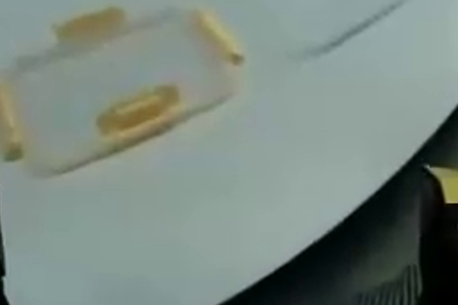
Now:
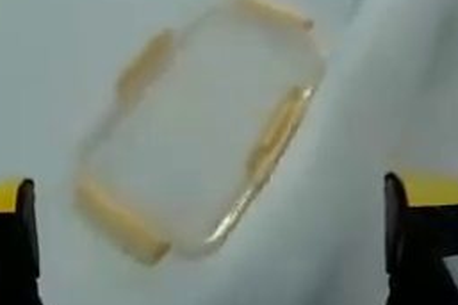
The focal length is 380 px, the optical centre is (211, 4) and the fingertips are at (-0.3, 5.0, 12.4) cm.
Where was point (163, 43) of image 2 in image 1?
[109, 17]
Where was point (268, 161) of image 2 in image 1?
[123, 135]
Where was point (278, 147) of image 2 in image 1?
[139, 130]
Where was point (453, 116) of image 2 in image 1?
[338, 187]
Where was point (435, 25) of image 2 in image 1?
[376, 108]
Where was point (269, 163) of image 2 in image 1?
[127, 138]
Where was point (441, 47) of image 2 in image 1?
[362, 128]
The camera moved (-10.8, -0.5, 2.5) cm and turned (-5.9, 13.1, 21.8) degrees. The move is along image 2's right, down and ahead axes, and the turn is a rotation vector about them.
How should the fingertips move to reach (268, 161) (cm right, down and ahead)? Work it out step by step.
In image 1: (123, 135)
Lens distortion: noticeable, but triangulation still works here
Without the rotation = (123, 135) rotated by (5.9, -13.1, -21.8) degrees = (83, 141)
Parallax in x = 83 - 268 = -185 px
Pixels from centre = 83 - 211 = -128 px
Depth = (focal length * move right - pixels from centre * move ahead) / parallax = (380 * (-10.8) - (-128) * 2.5) / (-185) = (-4104 - (-320)) / (-185) = -3784 / (-185) = 20.5 cm
Right of the camera ~ 3.2 cm
Down from the camera ~ 9.0 cm
Offset = (right, down, depth) - fingertips = (3.2, 9.0, 20.5) - (-0.3, 5.0, 12.4) = (3.5, 4.0, 8.1) cm
Would the fingertips close on that exact spot? no
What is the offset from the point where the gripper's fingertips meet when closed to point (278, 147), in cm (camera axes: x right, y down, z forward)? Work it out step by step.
In image 1: (139, 130)
Lens distortion: noticeable, but triangulation still works here
Without the rotation = (139, 130) rotated by (5.9, -13.1, -21.8) degrees = (97, 129)
Parallax in x = 97 - 278 = -181 px
Pixels from centre = 97 - 211 = -114 px
Depth = (focal length * move right - pixels from centre * move ahead) / parallax = (380 * (-10.8) - (-114) * 2.5) / (-181) = (-4104 - (-285)) / (-181) = -3819 / (-181) = 21.1 cm
Right of the camera ~ 4.0 cm
Down from the camera ~ 8.4 cm
Offset = (right, down, depth) - fingertips = (4.0, 8.4, 21.1) - (-0.3, 5.0, 12.4) = (4.3, 3.4, 8.7) cm
Would the fingertips close on that exact spot? no
